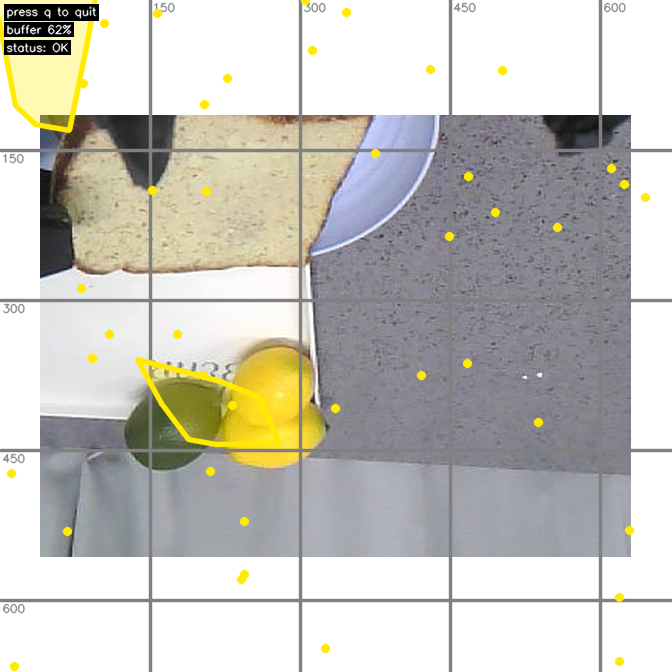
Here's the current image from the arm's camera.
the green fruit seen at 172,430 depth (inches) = 24
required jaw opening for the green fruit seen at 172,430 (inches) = 3
